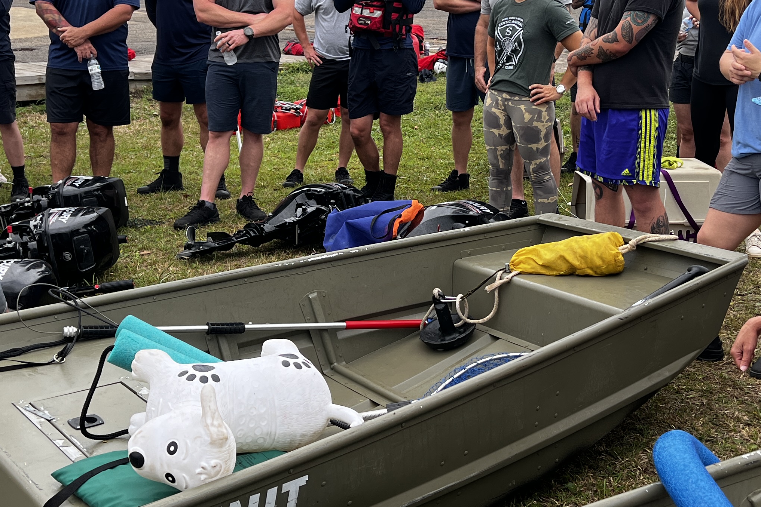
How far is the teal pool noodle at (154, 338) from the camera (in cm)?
341.6
